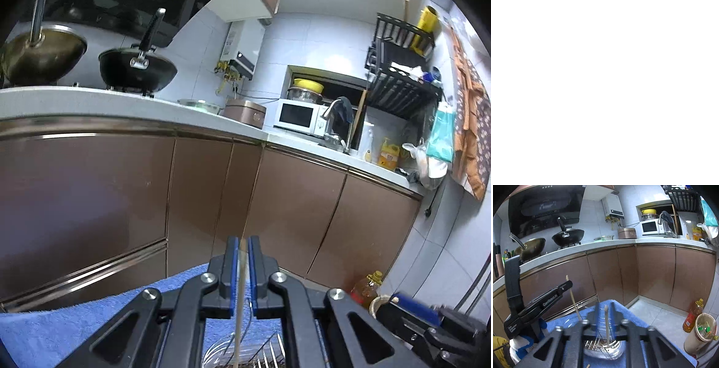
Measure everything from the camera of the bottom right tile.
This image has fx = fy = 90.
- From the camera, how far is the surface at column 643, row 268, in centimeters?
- 91.2 centimeters
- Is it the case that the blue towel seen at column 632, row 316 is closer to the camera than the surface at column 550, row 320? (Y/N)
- Y
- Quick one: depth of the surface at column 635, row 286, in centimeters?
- 101.6 centimeters
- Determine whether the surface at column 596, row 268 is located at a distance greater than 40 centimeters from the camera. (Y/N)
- Y
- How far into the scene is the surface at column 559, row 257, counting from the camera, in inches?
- 17.5 inches
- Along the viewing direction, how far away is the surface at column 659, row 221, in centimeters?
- 69.1 centimeters
